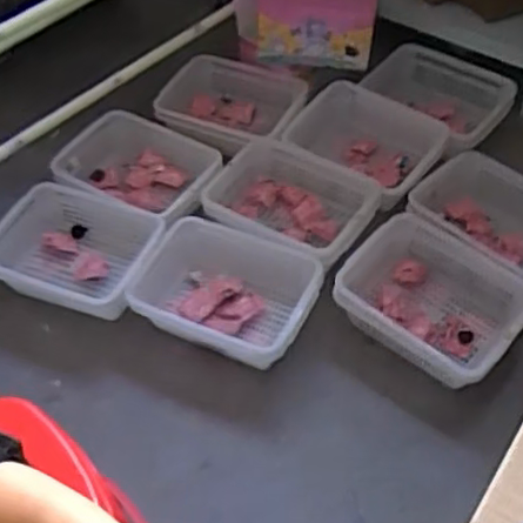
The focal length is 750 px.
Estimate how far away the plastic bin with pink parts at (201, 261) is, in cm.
156.2
